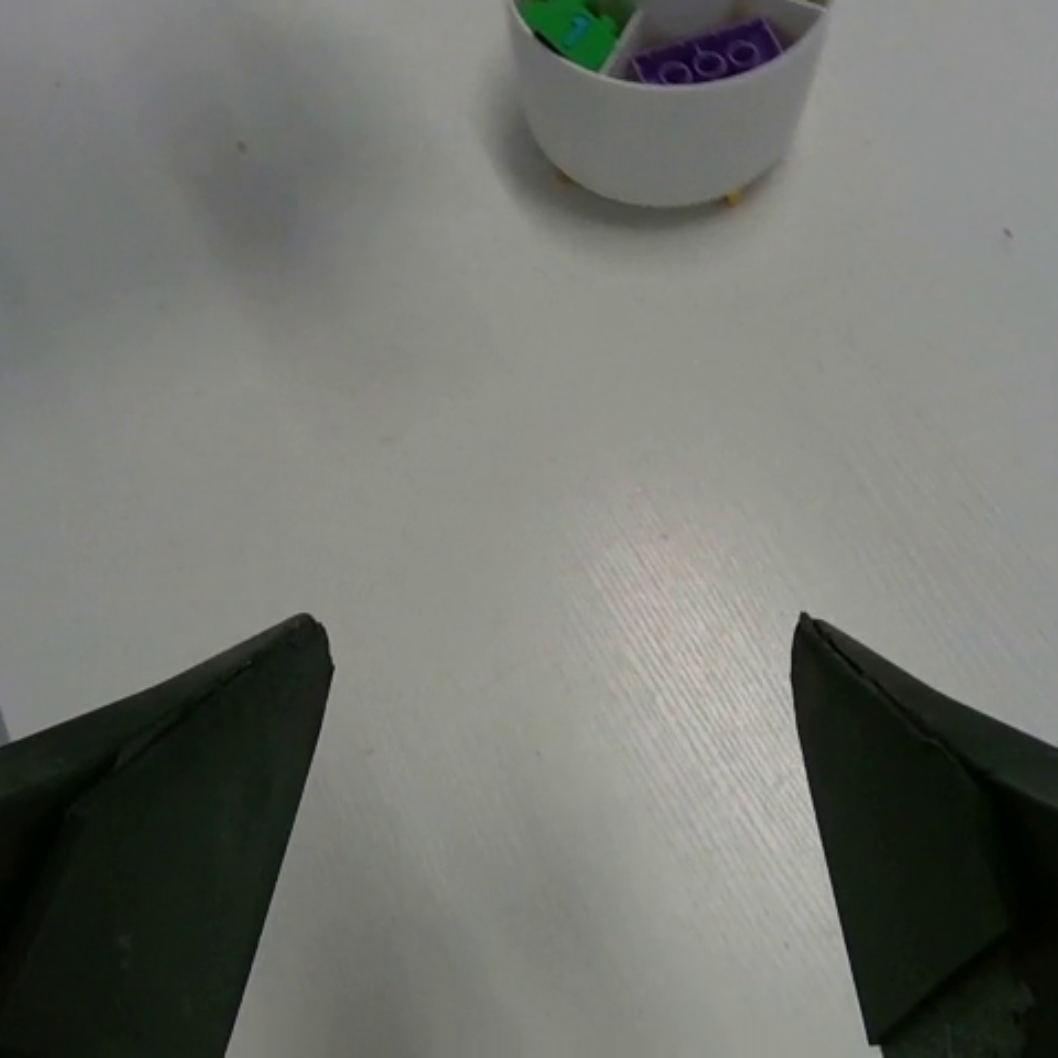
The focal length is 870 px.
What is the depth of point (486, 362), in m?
0.423
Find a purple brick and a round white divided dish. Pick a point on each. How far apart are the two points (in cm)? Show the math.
Purple brick: pixel (724, 54), depth ≈ 38.8 cm
Round white divided dish: pixel (686, 142), depth ≈ 38.6 cm
Offset in the image plane ≈ 4.5 cm
Depth offset = 38.8 - 38.6 = 0.2 cm
Total distance = √(offset in the image plane² + depth offset²) = √(4.5² + 0.2²) = 4.5 cm
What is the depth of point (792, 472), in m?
0.402
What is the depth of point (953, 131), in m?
0.461
